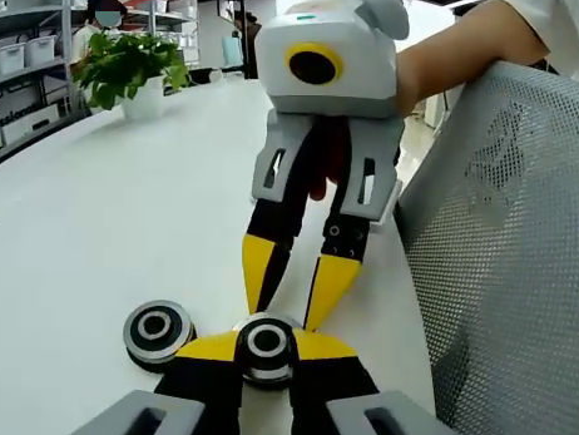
**Question:** Kindly provide the distance between point (426, 310) and point (275, 433). Report lengths in cm.
**Answer:** Roughly 14 cm.

**Question:** How far away does point (426, 310) sit from the point where this was shot? Report lengths in cm.
**Answer:** Roughly 17 cm.

**Question:** From this vantage point, how far off is point (67, 107)? Report lengths in cm.
**Answer:** Roughly 177 cm.

